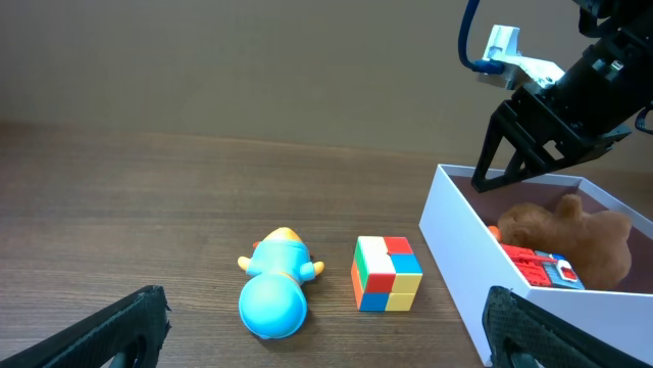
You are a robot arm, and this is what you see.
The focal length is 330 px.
- the spot at pixel (30, 202) vs the spot at pixel (358, 273) depth delta (cm): 7.7
- the spot at pixel (288, 287) z-depth (cm): 25.7
- range to the spot at pixel (613, 118) (cm): 24.2
- depth reading for the spot at pixel (563, 348) (cm): 6.4
- front-most of the spot at pixel (101, 136), the spot at pixel (596, 328): spot at pixel (596, 328)
- Distance (the spot at pixel (563, 348), the spot at pixel (613, 118)) (cm): 25.6
